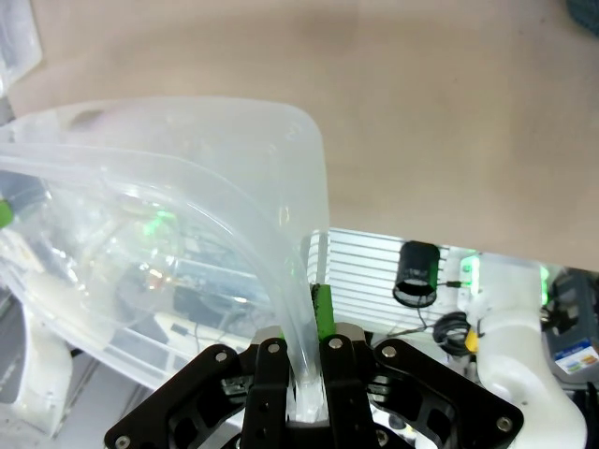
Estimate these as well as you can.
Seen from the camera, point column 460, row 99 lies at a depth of 28.2 cm.
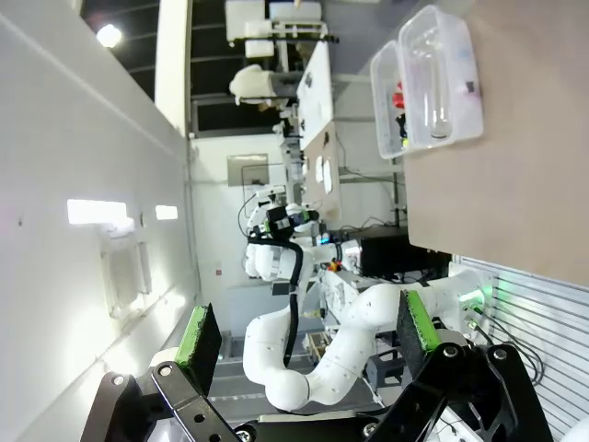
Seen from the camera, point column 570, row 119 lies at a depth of 39.7 cm.
